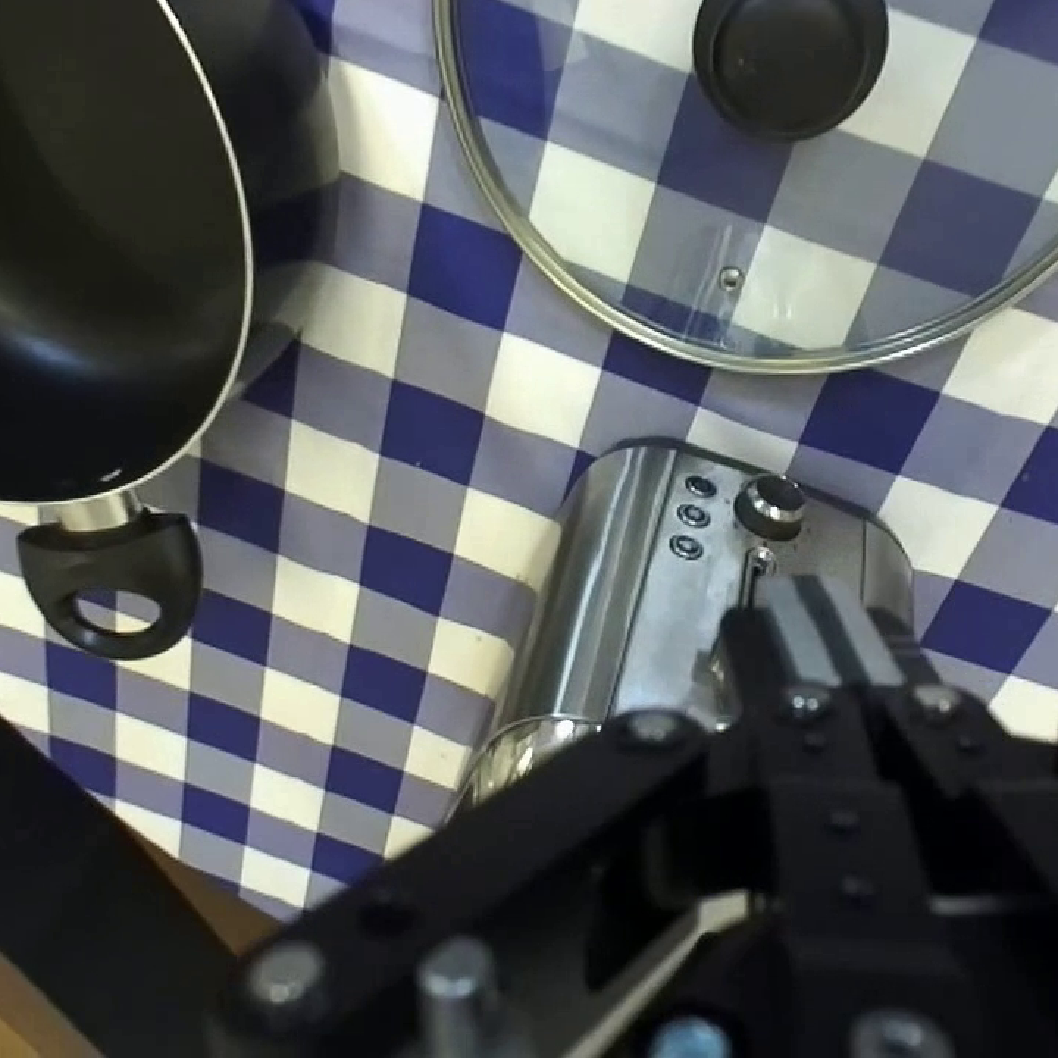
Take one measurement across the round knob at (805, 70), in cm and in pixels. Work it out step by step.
True size ≈ 5.7 cm
Endpoints: (695, 70), (879, 70)
Apparent size = 879 - 695 = 184 px
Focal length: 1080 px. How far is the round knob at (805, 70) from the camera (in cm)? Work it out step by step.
Distance from the camera = focal length · true size / apparent size = 1080 · 5.7 / 184 = 33.5 cm
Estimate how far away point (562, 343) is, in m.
0.459
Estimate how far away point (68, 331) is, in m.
0.493
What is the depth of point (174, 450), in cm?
40.3
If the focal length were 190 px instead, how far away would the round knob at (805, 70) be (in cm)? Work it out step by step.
Distance from the camera = focal length · true size / apparent size = 190 · 5.7 / 184 = 5.9 cm
